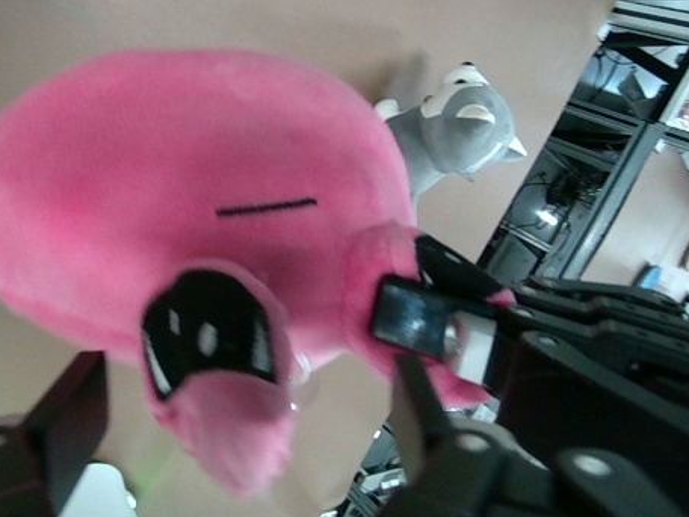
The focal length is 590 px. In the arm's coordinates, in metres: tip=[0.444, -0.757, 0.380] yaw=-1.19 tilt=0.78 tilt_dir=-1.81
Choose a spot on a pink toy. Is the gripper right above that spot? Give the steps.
Pink toy: at (195, 213)
Going straight down, the gripper lands at: (169, 311)
Gap right in the picture ≈ 0.034 m
Gap up in the picture ≈ 0.007 m
Picture right, in the arm's axes = (cos(yaw), sin(yaw)) = (cos(-1.19), sin(-1.19)) = (0.372, -0.928)
Picture up, in the arm's axes = (-sin(yaw), cos(yaw)) = (0.928, 0.372)
Move = gap right × picture right + gap up × picture up = 0.034 × (0.372, -0.928) + 0.007 × (0.928, 0.372) = (0.019, -0.029) m
Target = tip + move = (0.444, -0.757) + (0.019, -0.029) = (0.463, -0.786) m
Length of the move = √(0.019² + (-0.029)²) = 0.035 m
Lined up (within 0.02 m)? 0.035 ≥ 0.02, so no
